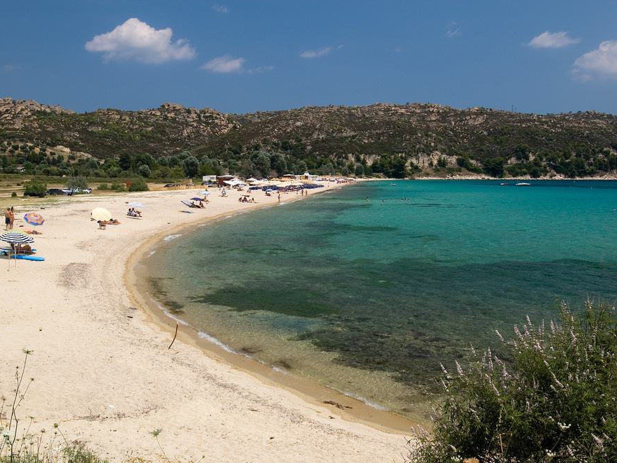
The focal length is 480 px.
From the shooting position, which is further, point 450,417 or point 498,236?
point 498,236

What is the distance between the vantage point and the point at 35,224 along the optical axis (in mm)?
25647

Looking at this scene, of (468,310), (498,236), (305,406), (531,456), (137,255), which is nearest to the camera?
(531,456)

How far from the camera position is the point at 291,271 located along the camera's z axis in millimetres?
21547

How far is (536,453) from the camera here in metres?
4.74

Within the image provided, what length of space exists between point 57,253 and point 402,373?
17.0m

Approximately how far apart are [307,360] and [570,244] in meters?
25.4

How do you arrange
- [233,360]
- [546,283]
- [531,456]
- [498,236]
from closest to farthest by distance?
[531,456]
[233,360]
[546,283]
[498,236]

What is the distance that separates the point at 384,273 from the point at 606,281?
9070 millimetres

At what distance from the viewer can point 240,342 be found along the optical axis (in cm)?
1264

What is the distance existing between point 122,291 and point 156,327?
4497mm

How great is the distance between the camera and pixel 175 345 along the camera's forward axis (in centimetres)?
1174

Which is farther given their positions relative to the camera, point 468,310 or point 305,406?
point 468,310

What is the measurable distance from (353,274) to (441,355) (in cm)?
951

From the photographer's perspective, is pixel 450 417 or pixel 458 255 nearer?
pixel 450 417

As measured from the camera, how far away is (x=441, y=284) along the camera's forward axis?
19.2 metres

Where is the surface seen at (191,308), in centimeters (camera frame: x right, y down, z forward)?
(-382, 251, 1566)

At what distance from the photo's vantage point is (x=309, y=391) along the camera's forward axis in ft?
32.6

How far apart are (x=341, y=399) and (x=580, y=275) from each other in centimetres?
1596

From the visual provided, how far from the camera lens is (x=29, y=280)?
53.4ft

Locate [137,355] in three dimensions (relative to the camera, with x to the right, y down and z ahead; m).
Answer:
(-3.84, 2.79, 10.72)

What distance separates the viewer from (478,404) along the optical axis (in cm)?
524

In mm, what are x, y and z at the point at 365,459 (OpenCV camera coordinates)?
(842, 3349, 7010)
